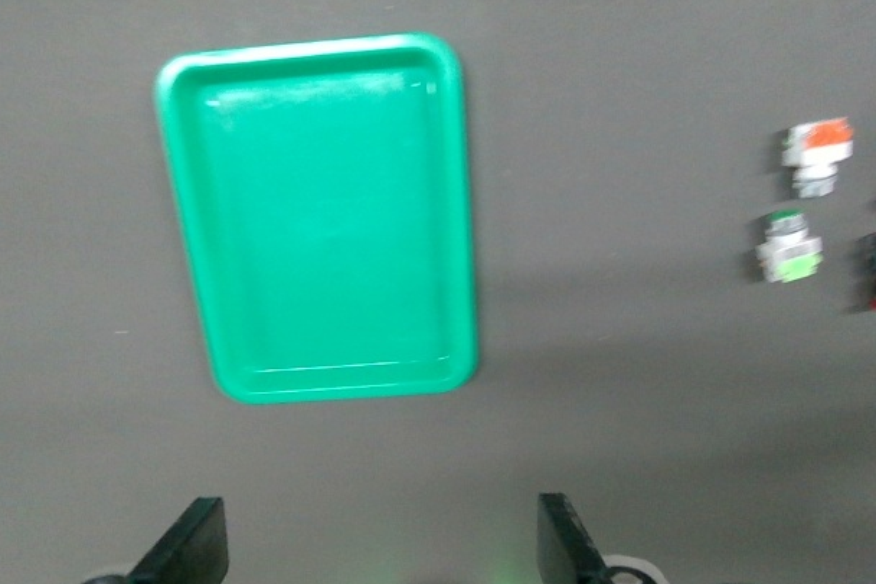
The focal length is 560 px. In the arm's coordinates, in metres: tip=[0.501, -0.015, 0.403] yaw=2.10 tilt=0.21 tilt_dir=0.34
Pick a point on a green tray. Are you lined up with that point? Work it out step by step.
Green tray: pixel (317, 155)
Going straight down, the gripper lands at: (424, 266)
Error right in the picture ≈ -0.097 m
Error up in the picture ≈ 0.109 m
Picture right, in the arm's axes = (cos(yaw), sin(yaw)) = (cos(2.10), sin(2.10)) = (-0.505, 0.863)
Picture up, in the arm's axes = (-sin(yaw), cos(yaw)) = (-0.863, -0.505)
Move = error right × picture right + error up × picture up = -0.097 × (-0.505, 0.863) + 0.109 × (-0.863, -0.505) = (-0.045, -0.139) m
New position = tip + move = (0.501, -0.015) + (-0.045, -0.139) = (0.456, -0.154) m
Distance to move = √((-0.045)² + (-0.139)²) = 0.146 m
Lined up (within 0.02 m)? 0.146 ≥ 0.02, so no
